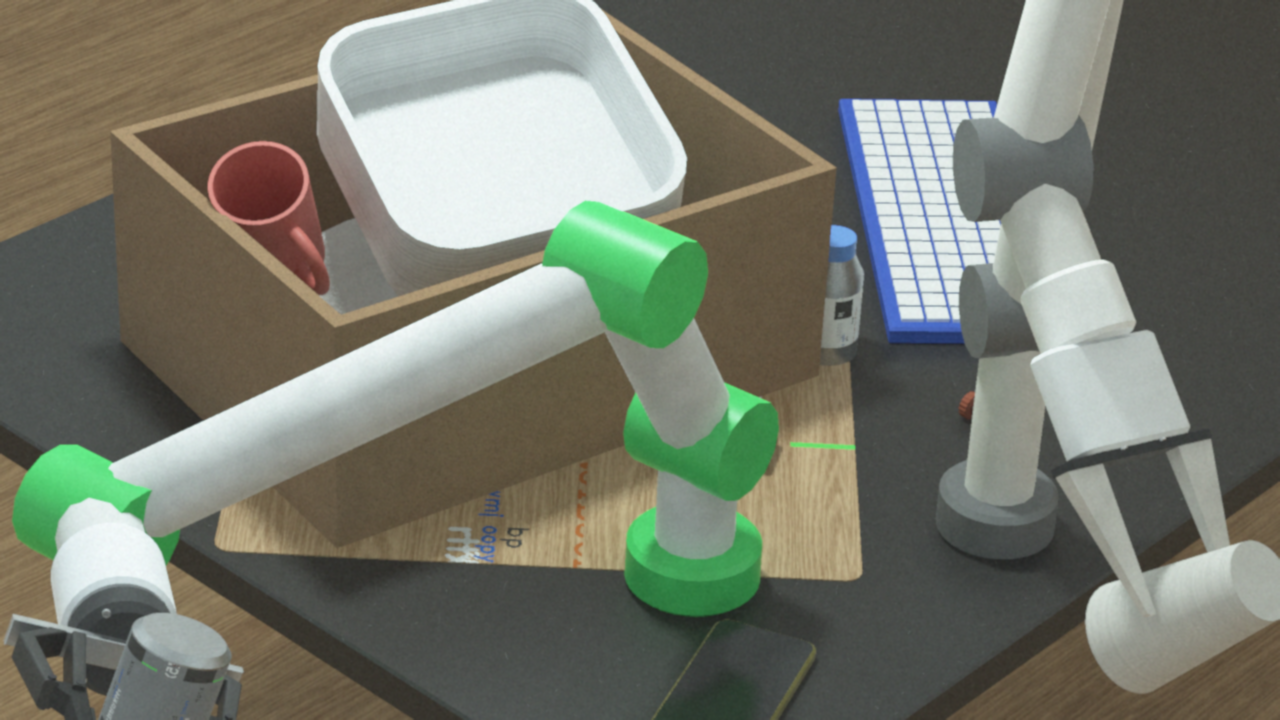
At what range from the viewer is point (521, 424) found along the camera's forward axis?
218.4 centimetres

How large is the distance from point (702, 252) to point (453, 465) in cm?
33.0

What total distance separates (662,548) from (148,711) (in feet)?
1.69

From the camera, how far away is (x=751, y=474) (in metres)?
2.06

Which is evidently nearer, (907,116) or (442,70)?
(442,70)

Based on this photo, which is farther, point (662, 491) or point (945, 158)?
point (945, 158)

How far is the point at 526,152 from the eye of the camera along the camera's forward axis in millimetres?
2288

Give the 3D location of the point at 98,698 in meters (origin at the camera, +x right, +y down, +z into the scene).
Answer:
(-0.505, 0.316, 3.049)

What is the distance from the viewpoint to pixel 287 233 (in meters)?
2.16

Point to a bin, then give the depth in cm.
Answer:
(487, 132), 229.8 cm

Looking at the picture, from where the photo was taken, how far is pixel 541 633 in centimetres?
207.0

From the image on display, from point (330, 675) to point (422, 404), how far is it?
1.23 meters

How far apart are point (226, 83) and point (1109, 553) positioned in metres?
2.45

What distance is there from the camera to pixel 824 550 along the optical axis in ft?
7.08

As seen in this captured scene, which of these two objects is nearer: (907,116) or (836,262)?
(836,262)

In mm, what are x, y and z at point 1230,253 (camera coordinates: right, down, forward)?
(454, -82, 2515)

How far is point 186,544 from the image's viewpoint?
2140 mm

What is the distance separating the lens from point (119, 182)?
2.26 metres

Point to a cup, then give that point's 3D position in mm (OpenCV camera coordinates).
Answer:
[1184, 616], at (303, 143, 1817)
